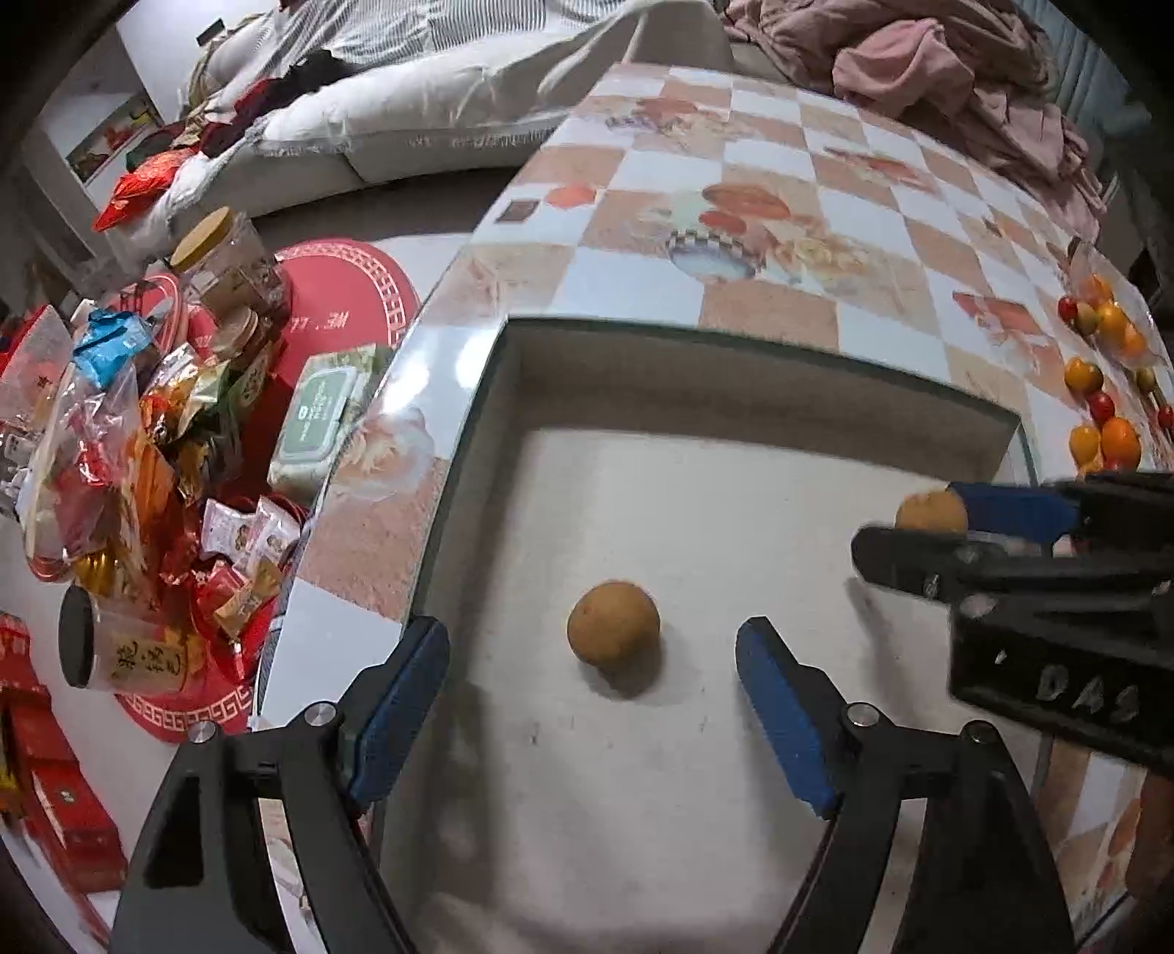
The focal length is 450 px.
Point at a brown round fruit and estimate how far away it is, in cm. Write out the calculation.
Pixel: (613, 635)
Opposite edges: (573, 651), (652, 600)
Size in the image = sqrt((652 - 573)^2 + (651 - 600)^2) = 94 px
Actual size ≈ 2.6 cm
Distance from the camera = focal length * actual size / size in the image = 450 * 2.6 / 94 = 12.4 cm
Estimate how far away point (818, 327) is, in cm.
17.7
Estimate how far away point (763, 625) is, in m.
0.107
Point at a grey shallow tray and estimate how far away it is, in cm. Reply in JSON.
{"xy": [734, 344], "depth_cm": 13.8}
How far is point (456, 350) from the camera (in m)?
0.184
